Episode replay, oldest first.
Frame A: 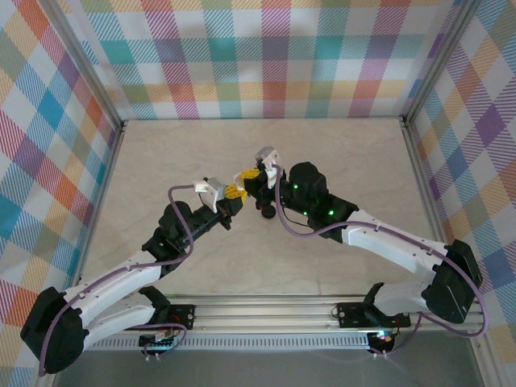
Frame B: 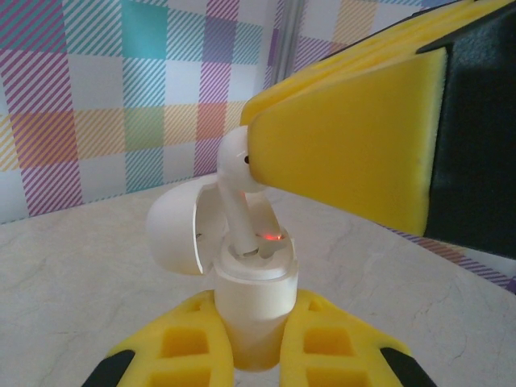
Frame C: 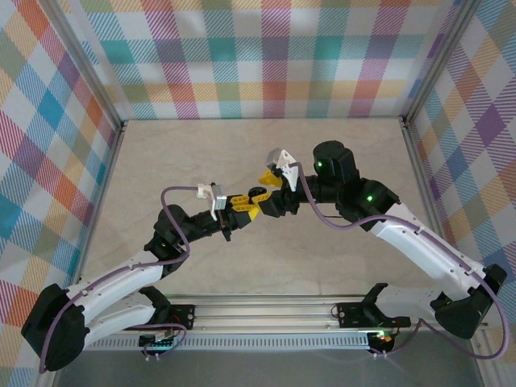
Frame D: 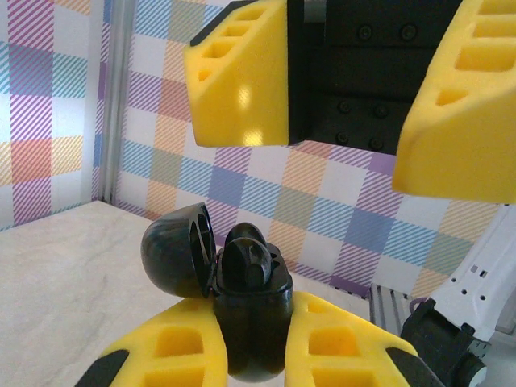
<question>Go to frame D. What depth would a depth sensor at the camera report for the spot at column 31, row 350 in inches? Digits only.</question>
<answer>15.1</answer>
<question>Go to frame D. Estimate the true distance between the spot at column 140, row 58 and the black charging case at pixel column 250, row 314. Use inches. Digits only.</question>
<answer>33.4</answer>
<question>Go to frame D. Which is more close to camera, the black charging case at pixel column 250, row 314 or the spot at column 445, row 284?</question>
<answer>black charging case at pixel column 250, row 314</answer>
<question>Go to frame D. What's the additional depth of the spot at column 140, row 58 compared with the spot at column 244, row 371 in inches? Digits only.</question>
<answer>27.8</answer>
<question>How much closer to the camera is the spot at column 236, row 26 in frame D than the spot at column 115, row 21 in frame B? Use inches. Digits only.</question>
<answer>16.0</answer>
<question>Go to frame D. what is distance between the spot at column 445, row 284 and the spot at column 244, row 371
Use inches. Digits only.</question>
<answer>15.6</answer>
